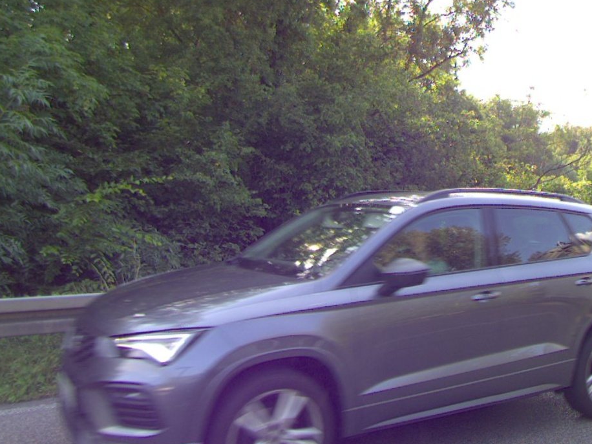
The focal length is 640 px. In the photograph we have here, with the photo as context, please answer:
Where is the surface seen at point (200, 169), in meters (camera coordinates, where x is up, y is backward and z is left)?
(1.00, -12.83, 1.83)

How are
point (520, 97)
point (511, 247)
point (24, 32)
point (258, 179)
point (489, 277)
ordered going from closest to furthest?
1. point (489, 277)
2. point (511, 247)
3. point (24, 32)
4. point (258, 179)
5. point (520, 97)

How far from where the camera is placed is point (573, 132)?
23.7 metres

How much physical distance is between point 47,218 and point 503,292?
279 inches

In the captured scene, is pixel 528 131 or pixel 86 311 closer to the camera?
pixel 86 311

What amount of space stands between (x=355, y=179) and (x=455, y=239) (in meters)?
8.73

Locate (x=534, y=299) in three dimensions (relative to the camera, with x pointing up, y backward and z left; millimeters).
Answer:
(-489, -3989, -1552)

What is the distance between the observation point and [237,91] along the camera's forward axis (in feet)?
49.4

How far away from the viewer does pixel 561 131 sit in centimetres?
2171

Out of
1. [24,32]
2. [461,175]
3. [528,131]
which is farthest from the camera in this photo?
[528,131]

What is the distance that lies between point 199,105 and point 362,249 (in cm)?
1044

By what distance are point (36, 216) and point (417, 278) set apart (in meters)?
7.27

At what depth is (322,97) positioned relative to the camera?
1507 centimetres

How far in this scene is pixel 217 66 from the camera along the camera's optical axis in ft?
46.7

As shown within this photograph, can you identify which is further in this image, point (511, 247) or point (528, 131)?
point (528, 131)

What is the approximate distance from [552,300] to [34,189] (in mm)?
7021

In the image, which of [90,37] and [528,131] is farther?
[528,131]

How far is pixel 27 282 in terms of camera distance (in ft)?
27.8

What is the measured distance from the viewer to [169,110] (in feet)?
46.9

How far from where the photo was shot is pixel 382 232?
5317 mm

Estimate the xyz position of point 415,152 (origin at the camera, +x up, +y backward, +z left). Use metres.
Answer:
(1.80, -16.93, -3.26)

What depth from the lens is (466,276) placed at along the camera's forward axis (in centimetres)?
386

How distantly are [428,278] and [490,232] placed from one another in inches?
27.7
